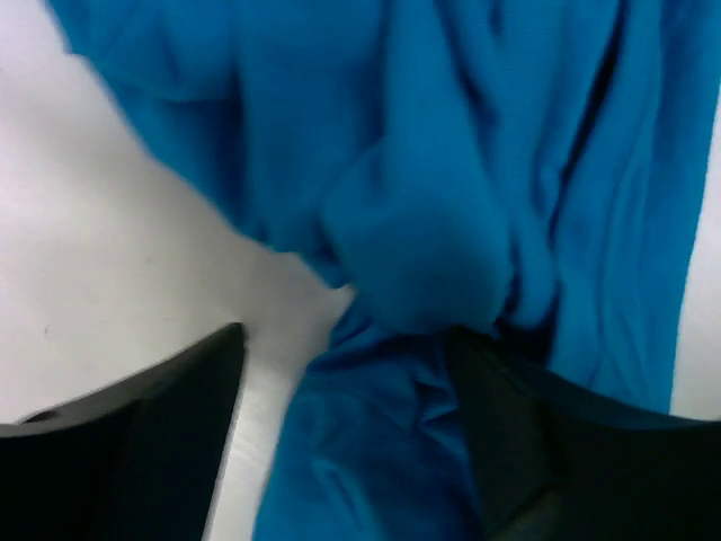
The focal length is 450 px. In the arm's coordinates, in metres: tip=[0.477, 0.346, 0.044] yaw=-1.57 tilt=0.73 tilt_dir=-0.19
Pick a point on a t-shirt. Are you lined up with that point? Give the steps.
T-shirt: pixel (417, 225)
Spot straight below the gripper: (347, 331)
Offset right in the image ≈ 0.013 m
Offset up in the image ≈ 0.037 m
Image right, in the arm's axes = (cos(yaw), sin(yaw)) = (cos(-1.57), sin(-1.57)) = (0.001, -1.000)
Image up, in the arm's axes = (-sin(yaw), cos(yaw)) = (1.000, 0.001)
Move = offset right * image right + offset up * image up = 0.013 * (0.001, -1.000) + 0.037 * (1.000, 0.001) = (0.037, -0.013) m
Goal = tip + move = (0.477, 0.346) + (0.037, -0.013) = (0.514, 0.333) m
Length of the move = sqrt(0.037^2 + (-0.013)^2) = 0.039 m
Lined up (within 0.02 m)? 0.039 >= 0.02, so no
